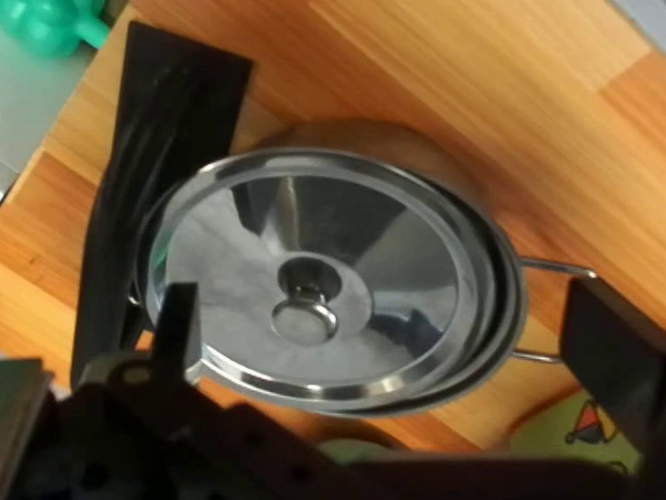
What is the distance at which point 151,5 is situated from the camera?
0.562 ft

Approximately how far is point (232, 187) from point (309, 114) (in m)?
0.032

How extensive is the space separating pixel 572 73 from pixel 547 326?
86 mm

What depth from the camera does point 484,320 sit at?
0.179 m

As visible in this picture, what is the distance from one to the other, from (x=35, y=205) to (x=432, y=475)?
0.178 m

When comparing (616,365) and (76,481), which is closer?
(76,481)

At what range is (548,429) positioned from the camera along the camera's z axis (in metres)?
0.239

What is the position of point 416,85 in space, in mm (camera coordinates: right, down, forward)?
(21, -43, 175)

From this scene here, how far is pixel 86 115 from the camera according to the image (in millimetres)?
196

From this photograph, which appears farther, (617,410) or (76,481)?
(617,410)

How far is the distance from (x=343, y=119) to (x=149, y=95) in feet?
0.177

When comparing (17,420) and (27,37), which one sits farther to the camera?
(27,37)

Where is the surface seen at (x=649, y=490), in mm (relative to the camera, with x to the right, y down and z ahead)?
(36, 28, 82)

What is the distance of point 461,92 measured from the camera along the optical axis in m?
0.175

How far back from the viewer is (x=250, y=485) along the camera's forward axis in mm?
83

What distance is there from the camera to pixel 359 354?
0.625ft

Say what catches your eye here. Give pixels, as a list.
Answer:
- wire handle (551, 266)
- silver lid (369, 270)

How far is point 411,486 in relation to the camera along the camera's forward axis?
91mm
